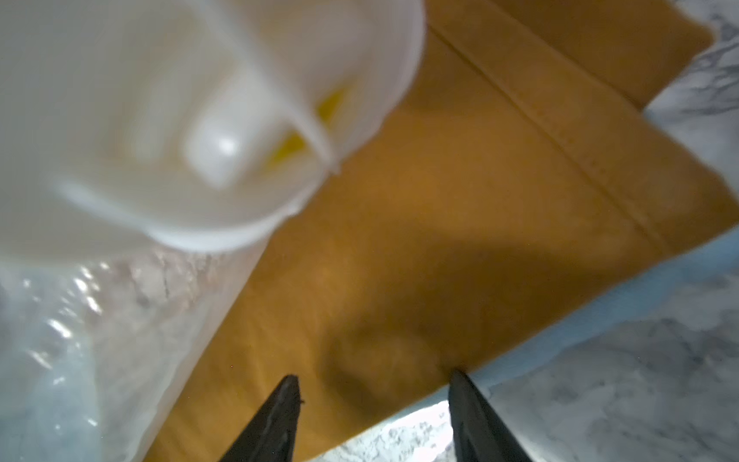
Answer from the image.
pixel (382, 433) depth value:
133 millimeters
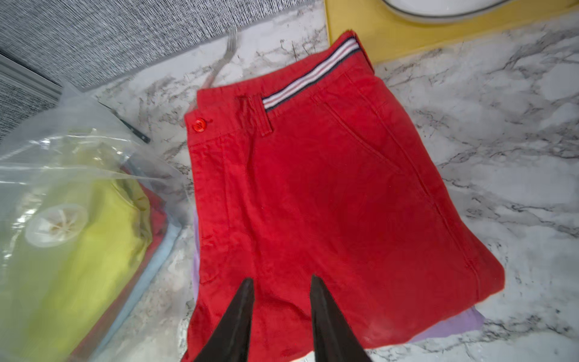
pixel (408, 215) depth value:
180 millimeters
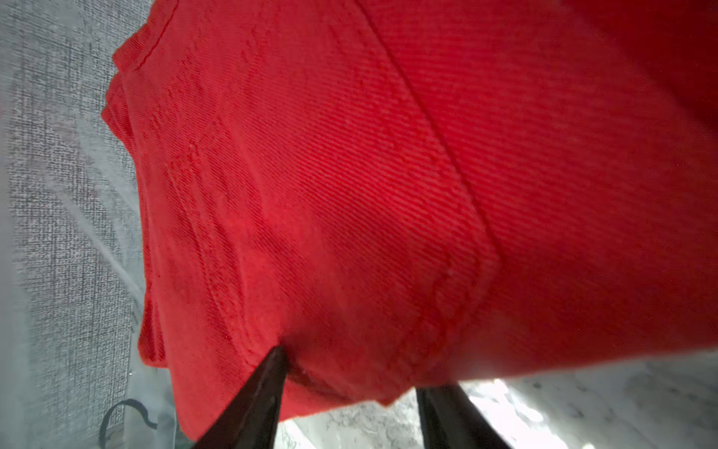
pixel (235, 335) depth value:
111 millimeters
